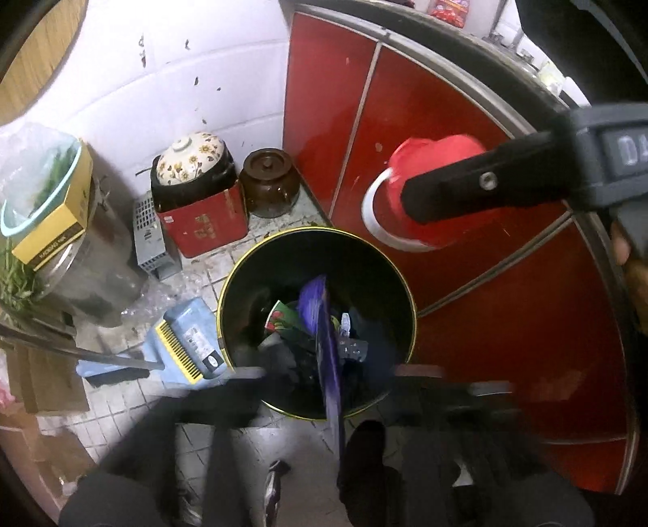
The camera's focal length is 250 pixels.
Estimate depth: the brown jar at (269,187). Give it in millimetres. Roughly is fine. Write numbers in words. seven hundred fifty-nine millimetres
In this picture, how far from the camera is the black trash bin at (243,284) (millimetres)? Roughly is fine. Write numbers in words. three hundred twenty-seven millimetres
Find the depth of point (234,114). Give it in millimetres. Roughly is fine. Write numbers in words. six hundred eighty-three millimetres
What's the depth to the printed paper cup at (280,317) (millimetres)? Roughly is fine. Write numbers in words. four hundred forty-seven millimetres
distance camera the blue dustpan at (190,345)
Give it in millimetres. Roughly is fine. Write numbers in words. six hundred fifty-eight millimetres
